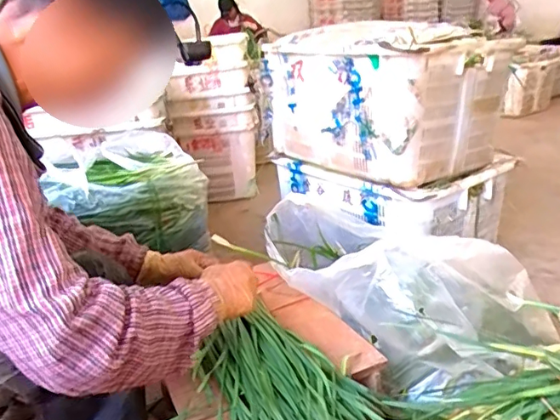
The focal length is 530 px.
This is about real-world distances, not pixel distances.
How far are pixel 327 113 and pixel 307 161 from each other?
18.3 cm

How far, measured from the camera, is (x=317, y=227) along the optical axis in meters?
1.282

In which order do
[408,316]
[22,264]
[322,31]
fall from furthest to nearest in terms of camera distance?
1. [322,31]
2. [408,316]
3. [22,264]

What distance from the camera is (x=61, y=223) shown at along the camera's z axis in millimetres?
944

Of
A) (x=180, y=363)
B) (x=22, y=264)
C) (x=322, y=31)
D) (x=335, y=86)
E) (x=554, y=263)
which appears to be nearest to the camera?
(x=22, y=264)

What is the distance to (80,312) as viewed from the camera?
1.985 feet

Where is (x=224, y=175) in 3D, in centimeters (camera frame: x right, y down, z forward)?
(-24.6, -15.2, 232.5)

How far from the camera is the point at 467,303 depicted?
3.097ft

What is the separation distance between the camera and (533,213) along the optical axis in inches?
85.12

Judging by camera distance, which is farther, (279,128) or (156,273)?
(279,128)

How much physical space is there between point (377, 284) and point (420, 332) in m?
0.110

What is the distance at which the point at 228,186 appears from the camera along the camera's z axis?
7.744 feet

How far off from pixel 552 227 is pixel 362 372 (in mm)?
1556

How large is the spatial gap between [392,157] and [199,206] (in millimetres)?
525

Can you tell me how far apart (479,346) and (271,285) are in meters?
0.438

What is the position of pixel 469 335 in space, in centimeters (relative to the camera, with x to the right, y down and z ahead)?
(31.9, 21.1, 88.6)

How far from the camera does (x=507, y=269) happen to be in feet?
3.392

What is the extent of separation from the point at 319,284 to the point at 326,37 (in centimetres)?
93.2

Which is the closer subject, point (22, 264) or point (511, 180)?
point (22, 264)

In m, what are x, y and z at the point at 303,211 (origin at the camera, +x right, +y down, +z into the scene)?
(0.056, 0.003, 1.266)

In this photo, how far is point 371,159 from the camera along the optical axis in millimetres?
1405

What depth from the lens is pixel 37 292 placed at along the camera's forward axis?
1.926 ft

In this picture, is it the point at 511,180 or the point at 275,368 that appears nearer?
the point at 275,368
